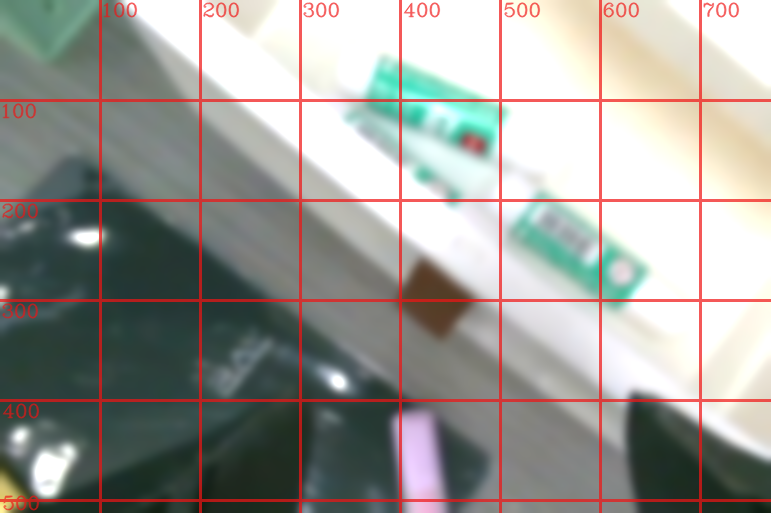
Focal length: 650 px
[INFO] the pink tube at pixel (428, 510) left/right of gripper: left
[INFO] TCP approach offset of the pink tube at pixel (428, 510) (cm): 7
